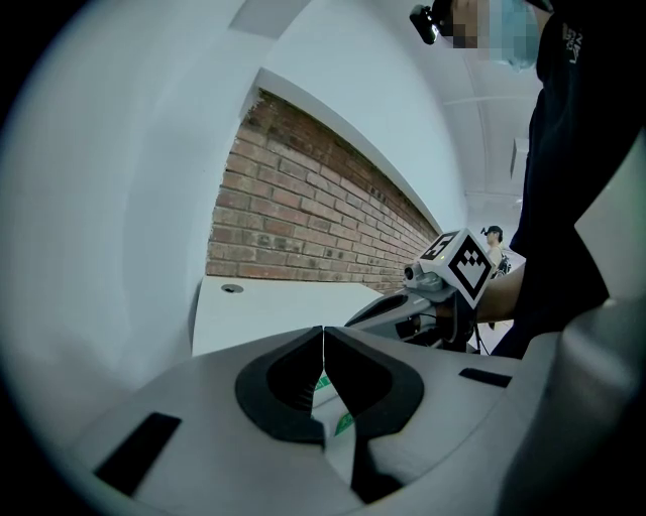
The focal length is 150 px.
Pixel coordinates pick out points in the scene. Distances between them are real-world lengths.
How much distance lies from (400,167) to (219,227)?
905 mm

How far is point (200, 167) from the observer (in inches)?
9.03

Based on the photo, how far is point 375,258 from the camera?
103.6 centimetres

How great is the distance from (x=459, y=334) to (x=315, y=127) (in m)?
0.799

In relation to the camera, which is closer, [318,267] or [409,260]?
[318,267]

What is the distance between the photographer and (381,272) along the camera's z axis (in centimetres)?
112.4

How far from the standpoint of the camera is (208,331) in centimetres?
22.9

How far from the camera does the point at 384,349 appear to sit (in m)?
0.074

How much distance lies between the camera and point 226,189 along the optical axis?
0.421 meters

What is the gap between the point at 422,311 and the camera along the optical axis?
0.483ft

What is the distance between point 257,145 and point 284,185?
176 mm

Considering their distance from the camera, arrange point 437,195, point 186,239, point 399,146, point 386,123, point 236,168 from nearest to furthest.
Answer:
point 186,239
point 236,168
point 386,123
point 399,146
point 437,195

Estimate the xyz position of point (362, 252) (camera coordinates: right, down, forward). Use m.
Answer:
(0.228, -0.043, 0.925)

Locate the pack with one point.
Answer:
(320,383)

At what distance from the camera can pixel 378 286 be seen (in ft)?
3.768

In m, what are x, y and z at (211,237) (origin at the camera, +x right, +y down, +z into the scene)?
(-0.374, -0.072, 0.429)

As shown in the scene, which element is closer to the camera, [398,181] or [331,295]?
[331,295]

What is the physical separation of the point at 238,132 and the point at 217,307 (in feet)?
1.809
